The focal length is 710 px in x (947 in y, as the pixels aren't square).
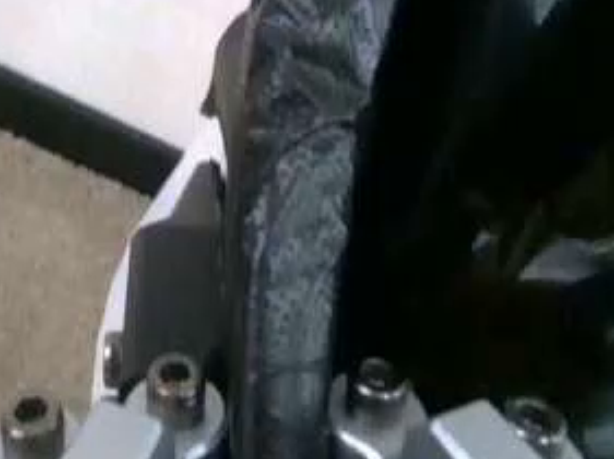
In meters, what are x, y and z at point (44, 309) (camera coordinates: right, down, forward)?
(-0.217, 0.050, 0.559)

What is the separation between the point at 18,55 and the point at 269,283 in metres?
0.556

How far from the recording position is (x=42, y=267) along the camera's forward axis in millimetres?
575

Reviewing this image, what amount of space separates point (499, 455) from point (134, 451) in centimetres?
4.0

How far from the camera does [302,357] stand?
0.091m

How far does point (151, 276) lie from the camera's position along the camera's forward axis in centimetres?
11.1

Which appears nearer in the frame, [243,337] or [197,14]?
[243,337]

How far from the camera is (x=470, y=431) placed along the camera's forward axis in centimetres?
8.4

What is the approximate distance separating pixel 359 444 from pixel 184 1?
51.8 centimetres

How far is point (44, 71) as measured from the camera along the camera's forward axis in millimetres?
592

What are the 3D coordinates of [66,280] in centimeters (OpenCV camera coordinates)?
(-20.7, 3.4, 58.5)

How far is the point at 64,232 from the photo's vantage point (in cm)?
60.5

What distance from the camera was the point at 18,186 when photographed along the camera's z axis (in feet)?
1.957

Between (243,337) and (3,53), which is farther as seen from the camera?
(3,53)

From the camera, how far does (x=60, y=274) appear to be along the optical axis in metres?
0.583

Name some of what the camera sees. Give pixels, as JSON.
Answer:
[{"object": "trash bin", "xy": [298, 182]}]
